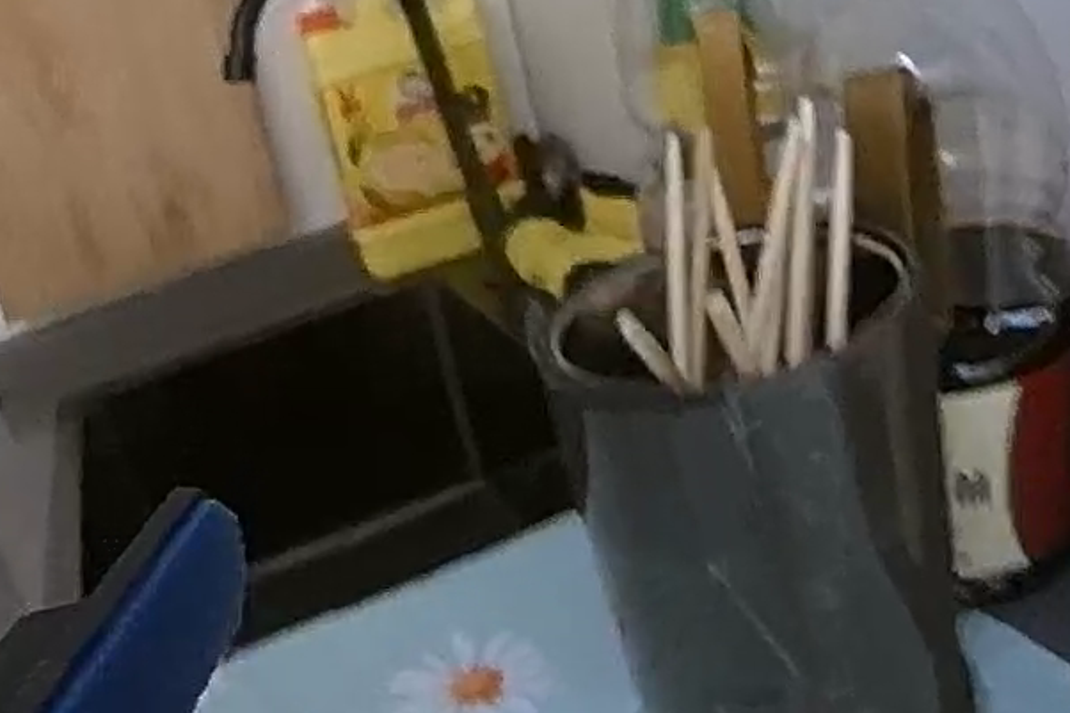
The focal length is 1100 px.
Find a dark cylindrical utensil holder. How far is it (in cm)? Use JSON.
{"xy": [768, 525], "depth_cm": 25.7}
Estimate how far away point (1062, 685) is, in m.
0.325
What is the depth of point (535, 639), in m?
0.411
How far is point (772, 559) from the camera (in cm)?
26.0
